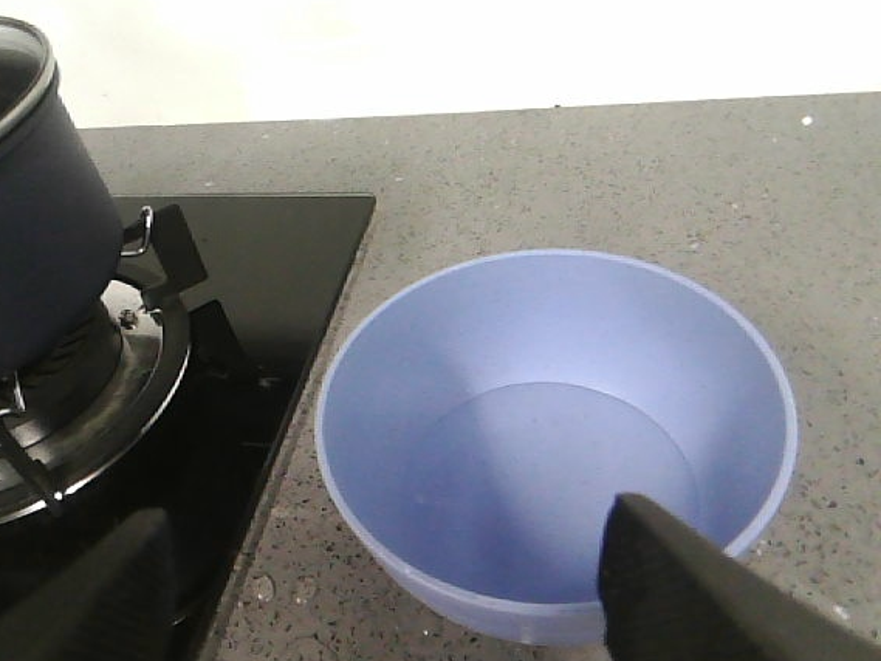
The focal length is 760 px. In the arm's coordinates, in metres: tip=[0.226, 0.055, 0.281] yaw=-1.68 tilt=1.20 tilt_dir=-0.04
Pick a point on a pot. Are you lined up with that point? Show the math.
Pot: pixel (5, 226)
Going straight down, the gripper lands: below the image
Offset right in the image ~ -0.138 m
Offset up in the image ~ 0.166 m
Image right, in the arm's axes = (cos(yaw), sin(yaw)) = (cos(-1.68), sin(-1.68)) = (-0.109, -0.994)
Image up, in the arm's axes = (-sin(yaw), cos(yaw)) = (0.994, -0.109)
Move = offset right * image right + offset up * image up = -0.138 * (-0.109, -0.994) + 0.166 * (0.994, -0.109) = (0.180, 0.119) m
Target = tip + move = (0.226, 0.055) + (0.180, 0.119) = (0.406, 0.174) m
Length of the move = sqrt(0.180**2 + 0.119**2) = 0.216 m
Lined up (within 0.02 m)? 0.216 >= 0.02, so no
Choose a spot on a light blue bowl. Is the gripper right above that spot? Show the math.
Light blue bowl: pixel (528, 386)
Going straight down, the gripper lands: below the image
Offset right in the image ~ 0.037 m
Offset up in the image ~ 0.161 m
Image right, in the arm's axes = (cos(yaw), sin(yaw)) = (cos(-1.68), sin(-1.68)) = (-0.109, -0.994)
Image up, in the arm's axes = (-sin(yaw), cos(yaw)) = (0.994, -0.109)
Move = offset right * image right + offset up * image up = 0.037 * (-0.109, -0.994) + 0.161 * (0.994, -0.109) = (0.156, -0.054) m
Target = tip + move = (0.226, 0.055) + (0.156, -0.054) = (0.382, 0.001) m
Length of the move = sqrt(0.156**2 + (-0.054)**2) = 0.165 m
Lined up (within 0.02 m)? 0.165 >= 0.02, so no
